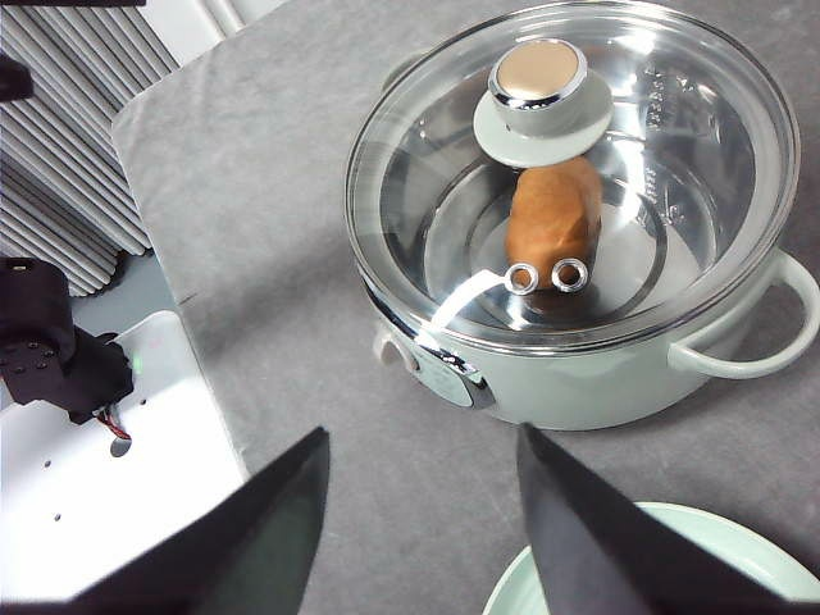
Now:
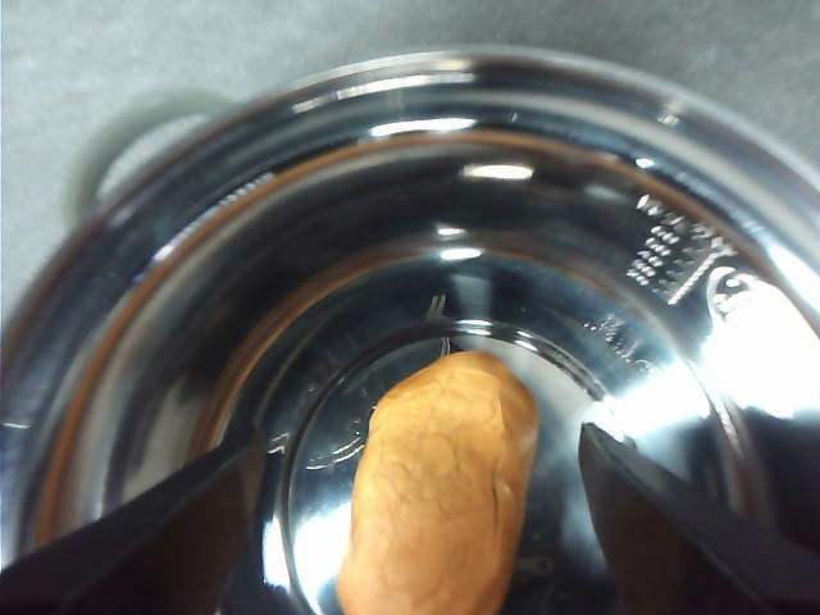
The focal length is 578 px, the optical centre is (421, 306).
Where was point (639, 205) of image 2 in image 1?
[637, 75]
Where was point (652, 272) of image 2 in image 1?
[649, 112]
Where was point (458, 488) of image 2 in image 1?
[561, 188]
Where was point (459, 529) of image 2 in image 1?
[562, 201]
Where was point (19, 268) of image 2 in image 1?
[301, 198]
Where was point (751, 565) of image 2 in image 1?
on the gripper
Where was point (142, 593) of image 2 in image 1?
on the gripper
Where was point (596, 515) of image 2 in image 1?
on the gripper
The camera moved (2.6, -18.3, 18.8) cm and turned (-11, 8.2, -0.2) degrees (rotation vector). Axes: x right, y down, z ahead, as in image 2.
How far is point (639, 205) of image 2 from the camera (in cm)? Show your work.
In image 1: (637, 75)
Lens distortion: small
Corrected for the turn = (637, 75) rotated by (11, -8.2, 0.2) degrees = (564, -51)
Disparity in y = -51 − 205 = -256 px
Pixels from centre = -51 − 306 = -357 px
Depth = (focal length × move down − pixels from centre × move ahead) ÷ disparity = (578 × (-18.3) − (-357) × 18.8) ÷ (-256) = (-10577.4 − (-6711.6)) ÷ (-256) = -3865.8 ÷ (-256) = 15.1 cm
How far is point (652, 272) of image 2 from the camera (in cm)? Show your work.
In image 1: (649, 112)
Lens distortion: small
Corrected for the turn = (649, 112) rotated by (11, -8.2, 0.2) degrees = (574, -8)
Disparity in y = -8 − 272 = -280 px
Pixels from centre = -8 − 306 = -314 px
Depth = (focal length × move down − pixels from centre × move ahead) ÷ disparity = (578 × (-18.3) − (-314) × 18.8) ÷ (-280) = (-10577.4 − (-5903.2)) ÷ (-280) = -4674.2 ÷ (-280) = 16.7 cm
